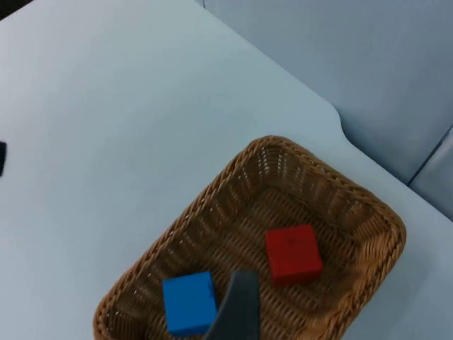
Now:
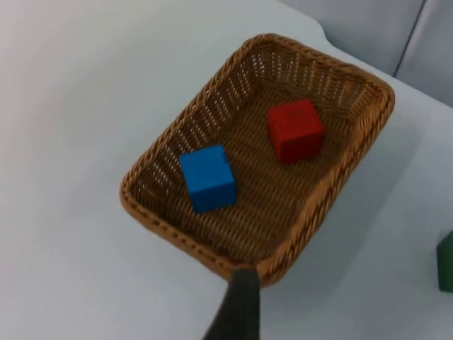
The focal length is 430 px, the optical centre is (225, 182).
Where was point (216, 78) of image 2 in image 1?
[214, 186]
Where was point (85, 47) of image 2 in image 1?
[85, 113]
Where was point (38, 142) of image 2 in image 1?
[23, 224]
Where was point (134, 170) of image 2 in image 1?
[113, 294]
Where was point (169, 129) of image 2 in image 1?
[156, 244]
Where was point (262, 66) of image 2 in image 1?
[267, 167]
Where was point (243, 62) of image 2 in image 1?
[245, 166]
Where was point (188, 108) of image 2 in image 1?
[180, 219]
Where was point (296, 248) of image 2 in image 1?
out of view
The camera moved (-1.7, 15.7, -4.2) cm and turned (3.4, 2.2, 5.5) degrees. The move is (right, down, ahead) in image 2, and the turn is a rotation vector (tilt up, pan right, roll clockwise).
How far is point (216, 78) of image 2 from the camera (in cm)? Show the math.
In image 1: (214, 186)
Lens distortion: small
Without the rotation = (214, 186) rotated by (-3.4, -2.2, -5.5) degrees = (199, 213)
Disparity in y = 213 − 78 = 135 px
Pixels from centre = 213 − 182 = 31 px
Depth = (focal length × move down − pixels from centre × move ahead) / disparity = (430 × 15.7 − 31 × (-4.2)) / 135 = (6751 − (-130.2)) / 135 = 6881.2 / 135 = 51.0 cm
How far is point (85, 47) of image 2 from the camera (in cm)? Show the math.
In image 1: (85, 113)
Lens distortion: small
Without the rotation = (85, 113) rotated by (-3.4, -2.2, -5.5) degrees = (63, 153)
Disparity in y = 153 − 47 = 106 px
Pixels from centre = 153 − 182 = -29 px
Depth = (focal length × move down − pixels from centre × move ahead) / disparity = (430 × 15.7 − (-29) × (-4.2)) / 106 = (6751 − 121.8) / 106 = 6629.2 / 106 = 62.5 cm
